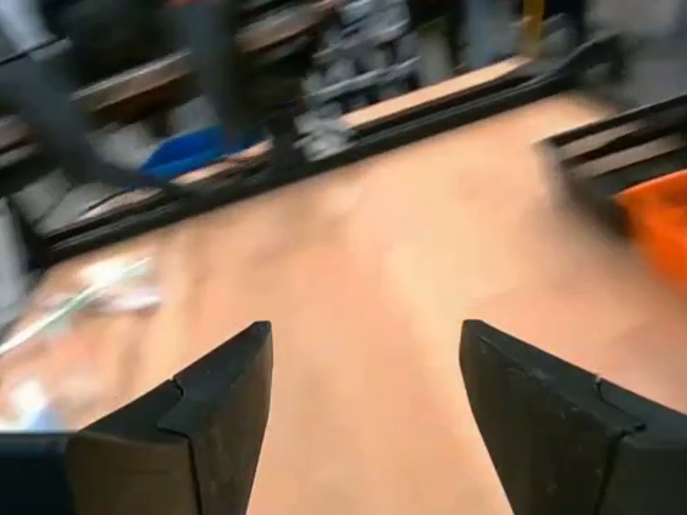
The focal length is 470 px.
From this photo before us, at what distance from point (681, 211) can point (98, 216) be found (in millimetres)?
670

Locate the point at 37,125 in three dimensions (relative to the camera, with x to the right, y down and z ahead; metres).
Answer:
(-0.116, -0.050, 0.168)

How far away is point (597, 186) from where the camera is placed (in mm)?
359

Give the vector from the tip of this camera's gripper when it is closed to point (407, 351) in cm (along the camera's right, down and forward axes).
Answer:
(4.1, 4.9, 22.9)

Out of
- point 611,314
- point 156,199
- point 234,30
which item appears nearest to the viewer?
point 234,30

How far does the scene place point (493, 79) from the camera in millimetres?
660

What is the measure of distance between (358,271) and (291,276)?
0.068 metres

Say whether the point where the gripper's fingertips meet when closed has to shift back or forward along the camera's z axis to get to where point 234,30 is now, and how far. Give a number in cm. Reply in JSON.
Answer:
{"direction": "forward", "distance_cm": 7.5}

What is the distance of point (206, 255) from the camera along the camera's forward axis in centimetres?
52.3

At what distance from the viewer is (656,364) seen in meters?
0.282

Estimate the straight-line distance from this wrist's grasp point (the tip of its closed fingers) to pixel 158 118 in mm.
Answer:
162

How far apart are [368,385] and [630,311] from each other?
0.182 meters

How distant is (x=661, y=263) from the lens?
1.044 ft

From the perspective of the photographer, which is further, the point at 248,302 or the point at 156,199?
the point at 156,199

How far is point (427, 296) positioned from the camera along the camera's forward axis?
377mm

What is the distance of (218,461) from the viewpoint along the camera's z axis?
0.067 meters

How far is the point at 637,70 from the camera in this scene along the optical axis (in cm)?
60.6

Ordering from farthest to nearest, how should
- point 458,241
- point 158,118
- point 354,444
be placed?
point 458,241 → point 354,444 → point 158,118

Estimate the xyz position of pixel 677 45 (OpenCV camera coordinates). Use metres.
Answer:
(1.824, -1.162, 2.606)

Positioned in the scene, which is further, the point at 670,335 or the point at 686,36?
the point at 686,36

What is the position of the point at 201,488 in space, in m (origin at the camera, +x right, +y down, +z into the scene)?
(-0.019, 0.031, 0.060)

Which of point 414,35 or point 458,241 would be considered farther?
point 414,35

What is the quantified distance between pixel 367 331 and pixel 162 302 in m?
0.232

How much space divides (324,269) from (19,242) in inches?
17.03

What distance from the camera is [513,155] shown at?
20.33 inches

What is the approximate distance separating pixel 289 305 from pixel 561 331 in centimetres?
21.7

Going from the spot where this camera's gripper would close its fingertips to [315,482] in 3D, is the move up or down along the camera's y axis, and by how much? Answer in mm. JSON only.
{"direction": "down", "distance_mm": 116}
